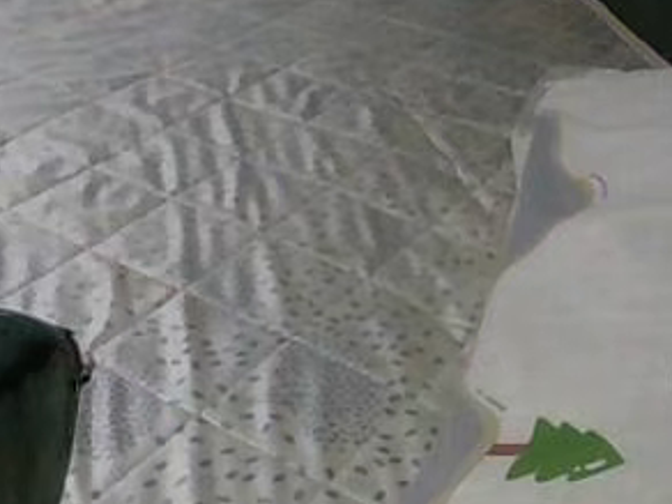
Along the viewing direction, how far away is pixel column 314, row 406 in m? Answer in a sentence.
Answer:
The depth is 0.602 m.
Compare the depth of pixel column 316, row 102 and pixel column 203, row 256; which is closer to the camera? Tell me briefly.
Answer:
Going with pixel column 203, row 256.
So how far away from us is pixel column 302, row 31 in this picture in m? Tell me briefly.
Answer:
1.074 m, roughly.
